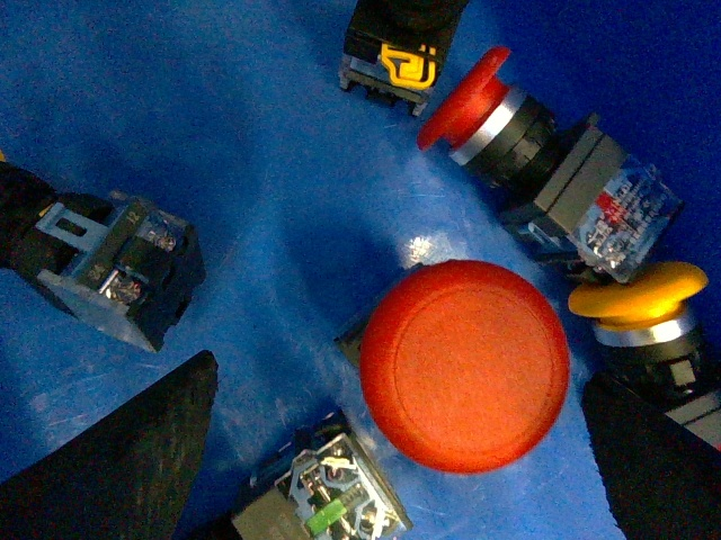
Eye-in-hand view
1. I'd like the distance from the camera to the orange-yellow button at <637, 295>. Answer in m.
Approx. 0.127 metres.
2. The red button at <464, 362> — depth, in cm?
Approx. 7.7 centimetres.
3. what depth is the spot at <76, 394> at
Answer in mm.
Approx. 139 millimetres.
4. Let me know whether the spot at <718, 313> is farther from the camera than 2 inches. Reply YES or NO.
YES.
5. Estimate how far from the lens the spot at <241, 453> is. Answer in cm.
Approx. 14.0 centimetres.
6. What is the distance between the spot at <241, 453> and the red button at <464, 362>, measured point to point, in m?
Approx. 0.092 metres.
